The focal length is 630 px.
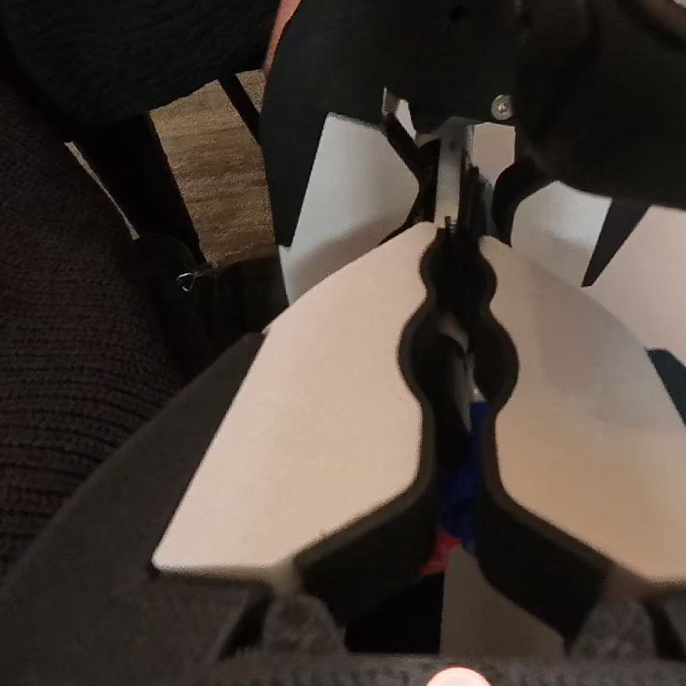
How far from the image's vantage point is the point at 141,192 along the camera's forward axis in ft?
1.158

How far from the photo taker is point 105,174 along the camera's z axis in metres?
0.346

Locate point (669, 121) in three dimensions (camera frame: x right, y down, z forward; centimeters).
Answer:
(2.9, -2.0, 5.1)

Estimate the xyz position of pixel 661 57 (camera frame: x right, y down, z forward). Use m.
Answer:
(0.026, -0.024, 0.046)

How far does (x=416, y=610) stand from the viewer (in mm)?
203

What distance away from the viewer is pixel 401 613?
0.204 m

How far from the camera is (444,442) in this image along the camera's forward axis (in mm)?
124

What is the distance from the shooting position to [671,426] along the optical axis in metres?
0.077

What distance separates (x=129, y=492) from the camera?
0.264 feet

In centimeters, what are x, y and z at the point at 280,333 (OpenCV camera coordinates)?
(-0.9, -0.2, 10.2)

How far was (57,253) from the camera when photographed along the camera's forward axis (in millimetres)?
276

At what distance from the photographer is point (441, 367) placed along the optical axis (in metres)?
0.121
